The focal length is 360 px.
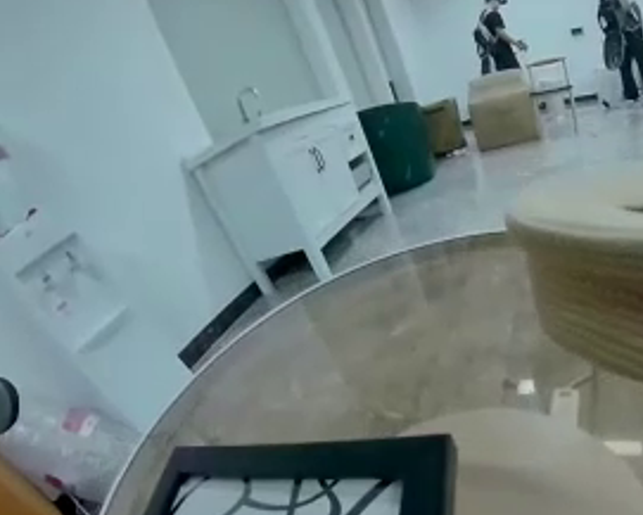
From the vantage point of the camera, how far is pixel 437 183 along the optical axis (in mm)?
2756

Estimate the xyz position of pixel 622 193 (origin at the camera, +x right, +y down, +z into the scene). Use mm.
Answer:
(196, -56, 194)

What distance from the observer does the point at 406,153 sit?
2.803 metres

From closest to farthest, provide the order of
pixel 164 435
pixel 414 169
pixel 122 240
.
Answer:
pixel 164 435
pixel 122 240
pixel 414 169

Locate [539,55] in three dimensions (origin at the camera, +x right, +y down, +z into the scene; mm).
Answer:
(2960, -3170, 4571)

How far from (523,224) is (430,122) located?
3.702 meters

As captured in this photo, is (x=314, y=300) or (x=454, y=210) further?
(x=454, y=210)

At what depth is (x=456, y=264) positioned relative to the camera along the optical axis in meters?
0.440

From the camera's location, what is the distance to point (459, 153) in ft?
11.801

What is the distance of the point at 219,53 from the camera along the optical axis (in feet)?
7.885

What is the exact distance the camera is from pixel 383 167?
9.486 feet

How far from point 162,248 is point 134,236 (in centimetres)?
14.6

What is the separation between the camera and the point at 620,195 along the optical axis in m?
0.192

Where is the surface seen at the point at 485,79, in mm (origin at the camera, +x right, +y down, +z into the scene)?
(1593, -1950, 3493)

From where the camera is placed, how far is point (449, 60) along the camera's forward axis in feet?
16.912

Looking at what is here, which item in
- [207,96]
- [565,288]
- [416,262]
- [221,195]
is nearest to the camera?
[565,288]

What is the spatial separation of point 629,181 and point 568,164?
2.377 metres

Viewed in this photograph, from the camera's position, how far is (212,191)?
1.913 meters

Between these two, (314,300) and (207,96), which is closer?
(314,300)

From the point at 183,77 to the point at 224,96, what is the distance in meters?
0.311

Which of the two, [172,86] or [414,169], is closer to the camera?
[172,86]

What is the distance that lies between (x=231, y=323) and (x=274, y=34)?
235.3 cm

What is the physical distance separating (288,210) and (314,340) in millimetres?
1324
